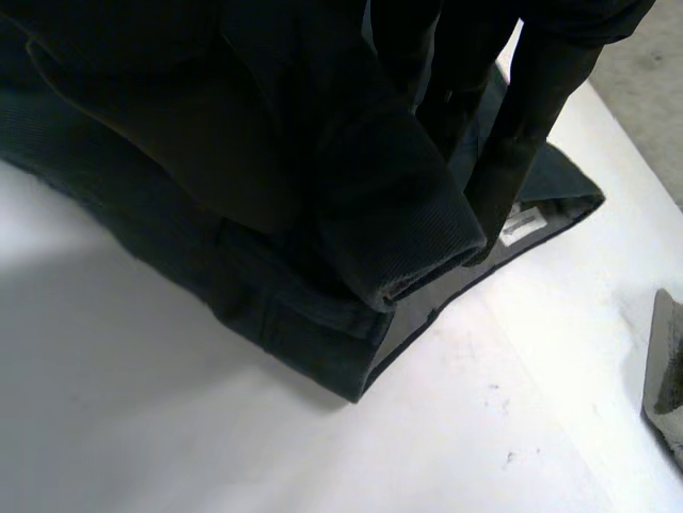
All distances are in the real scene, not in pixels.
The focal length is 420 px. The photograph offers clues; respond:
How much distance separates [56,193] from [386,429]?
0.16m

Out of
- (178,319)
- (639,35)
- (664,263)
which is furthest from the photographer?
(639,35)

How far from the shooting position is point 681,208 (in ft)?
1.98

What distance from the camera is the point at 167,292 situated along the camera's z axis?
0.15 metres

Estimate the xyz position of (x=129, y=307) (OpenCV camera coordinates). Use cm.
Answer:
(-7.1, 1.9, 14.3)

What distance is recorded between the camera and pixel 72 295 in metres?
0.14

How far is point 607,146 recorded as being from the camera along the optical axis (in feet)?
1.74

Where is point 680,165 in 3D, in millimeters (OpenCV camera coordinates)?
(487, -125, 592)

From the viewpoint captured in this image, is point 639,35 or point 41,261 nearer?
point 41,261

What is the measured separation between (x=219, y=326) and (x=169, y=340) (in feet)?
0.06

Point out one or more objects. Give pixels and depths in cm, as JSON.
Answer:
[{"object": "little white label", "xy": [520, 224], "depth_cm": 30.5}]

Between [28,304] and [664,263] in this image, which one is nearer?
[28,304]

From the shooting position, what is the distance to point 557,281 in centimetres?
30.8

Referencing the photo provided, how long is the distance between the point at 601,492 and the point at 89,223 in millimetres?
292

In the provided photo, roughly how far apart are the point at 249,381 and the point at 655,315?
1.278 feet

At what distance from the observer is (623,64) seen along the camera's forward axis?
0.60m

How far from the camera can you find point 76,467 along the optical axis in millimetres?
117

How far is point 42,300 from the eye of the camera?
0.13 m
